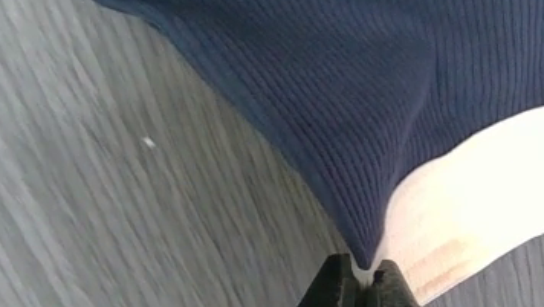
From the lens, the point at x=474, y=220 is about 16.8 centimeters away.
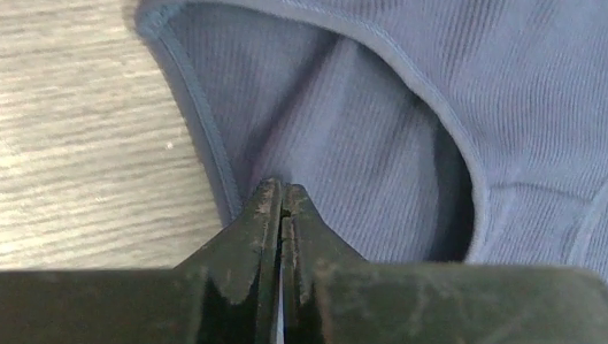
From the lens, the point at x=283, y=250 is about 9.5 centimeters away.
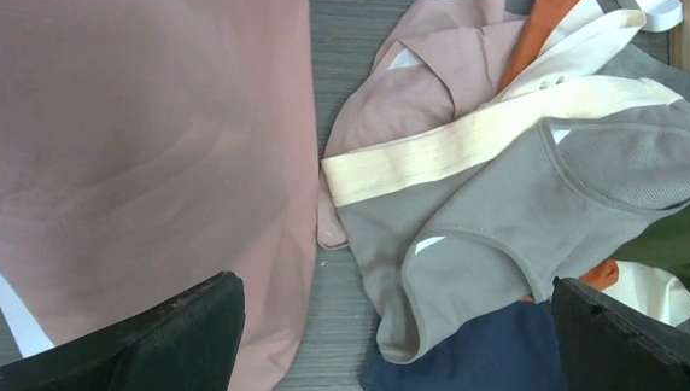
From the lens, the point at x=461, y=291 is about 35.4 centimeters away.
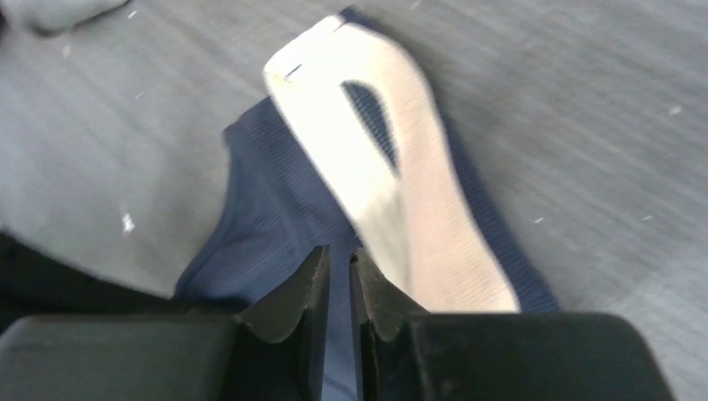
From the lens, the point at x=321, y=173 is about 16.7 centimeters away.
